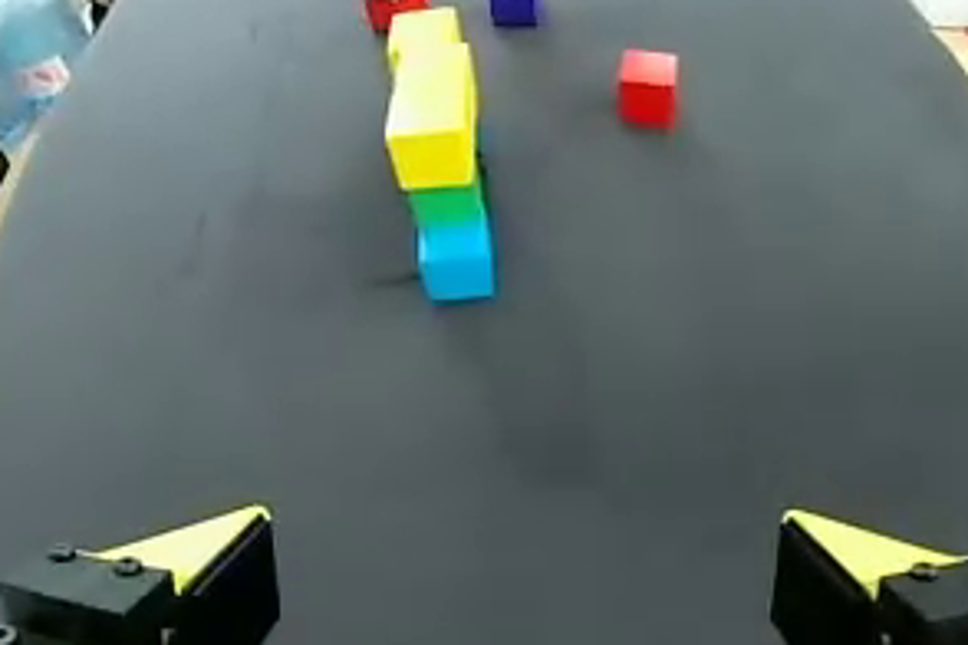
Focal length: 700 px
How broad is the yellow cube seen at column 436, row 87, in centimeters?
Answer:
3.4 centimeters
